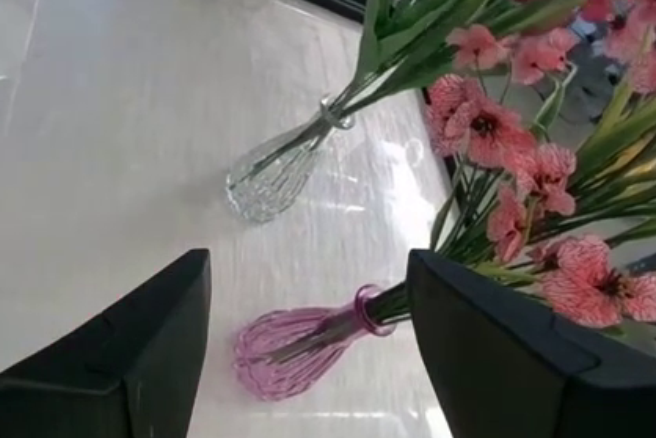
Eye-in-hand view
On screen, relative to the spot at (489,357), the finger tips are higher.
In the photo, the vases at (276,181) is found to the left of the gripper.
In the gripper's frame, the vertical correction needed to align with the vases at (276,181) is 106 millimetres down.
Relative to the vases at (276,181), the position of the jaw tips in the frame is lower.
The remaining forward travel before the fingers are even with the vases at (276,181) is 366 millimetres.
